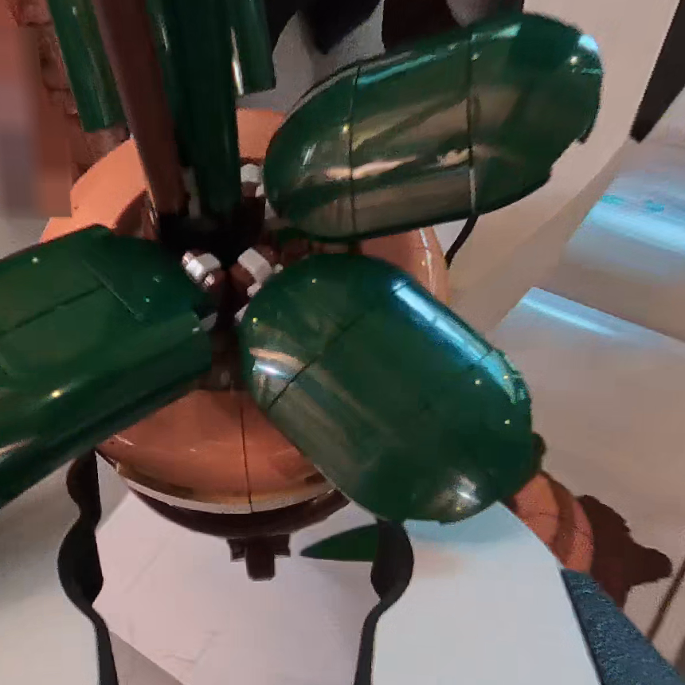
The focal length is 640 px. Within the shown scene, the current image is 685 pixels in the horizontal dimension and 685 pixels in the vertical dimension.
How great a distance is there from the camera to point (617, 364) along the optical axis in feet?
0.82

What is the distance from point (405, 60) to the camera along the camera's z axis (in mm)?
103

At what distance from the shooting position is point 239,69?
10.1 cm

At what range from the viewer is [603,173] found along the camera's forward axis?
0.14 m

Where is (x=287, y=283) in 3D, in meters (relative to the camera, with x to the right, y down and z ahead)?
(-0.009, -0.007, 0.101)

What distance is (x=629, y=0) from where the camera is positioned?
0.14 meters

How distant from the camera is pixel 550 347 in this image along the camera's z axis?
0.25 m

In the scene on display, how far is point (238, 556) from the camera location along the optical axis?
14.4 cm

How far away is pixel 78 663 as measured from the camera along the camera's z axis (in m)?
0.07

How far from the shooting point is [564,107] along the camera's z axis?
0.10 metres

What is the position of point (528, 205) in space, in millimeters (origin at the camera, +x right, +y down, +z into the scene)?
(33, -23, 139)
